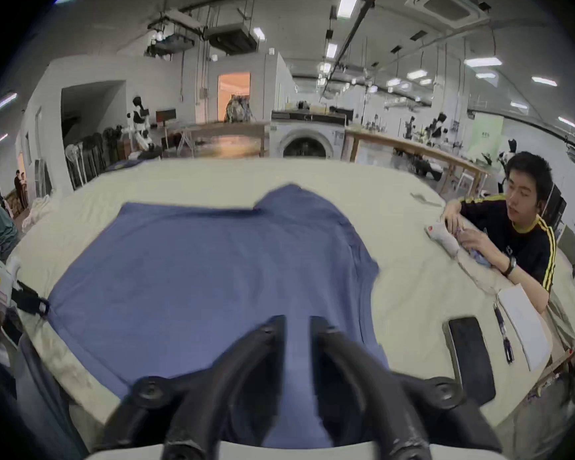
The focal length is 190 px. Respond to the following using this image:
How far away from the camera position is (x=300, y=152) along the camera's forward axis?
4.743 feet

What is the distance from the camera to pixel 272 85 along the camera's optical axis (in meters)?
4.820

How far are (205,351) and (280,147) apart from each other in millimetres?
1470

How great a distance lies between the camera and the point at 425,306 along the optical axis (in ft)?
0.774

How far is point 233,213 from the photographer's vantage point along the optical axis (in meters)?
0.430

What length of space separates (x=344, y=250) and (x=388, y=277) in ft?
0.305

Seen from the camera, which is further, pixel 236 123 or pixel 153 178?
pixel 236 123

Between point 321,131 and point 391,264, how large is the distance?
4.195 ft

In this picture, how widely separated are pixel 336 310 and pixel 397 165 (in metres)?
5.417

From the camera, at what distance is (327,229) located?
0.397 m

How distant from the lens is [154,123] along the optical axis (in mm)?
3896

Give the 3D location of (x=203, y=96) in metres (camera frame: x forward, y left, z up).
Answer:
(4.715, 2.760, 4.313)

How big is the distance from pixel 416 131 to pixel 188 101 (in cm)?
731.9

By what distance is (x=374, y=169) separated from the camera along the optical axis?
89.4 cm

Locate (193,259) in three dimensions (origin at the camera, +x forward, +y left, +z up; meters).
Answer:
(0.314, 0.170, -0.053)

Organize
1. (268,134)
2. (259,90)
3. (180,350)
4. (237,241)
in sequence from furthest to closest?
1. (259,90)
2. (268,134)
3. (237,241)
4. (180,350)

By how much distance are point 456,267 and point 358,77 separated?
8.272 m

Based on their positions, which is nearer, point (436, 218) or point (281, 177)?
point (436, 218)

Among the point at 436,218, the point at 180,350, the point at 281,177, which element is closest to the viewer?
the point at 180,350

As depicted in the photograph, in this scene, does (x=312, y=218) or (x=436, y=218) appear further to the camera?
(x=436, y=218)

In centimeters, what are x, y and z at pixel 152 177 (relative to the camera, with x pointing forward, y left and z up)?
(70.0, 61.6, 23.9)

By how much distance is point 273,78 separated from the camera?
184.44 inches

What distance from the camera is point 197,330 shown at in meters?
0.207
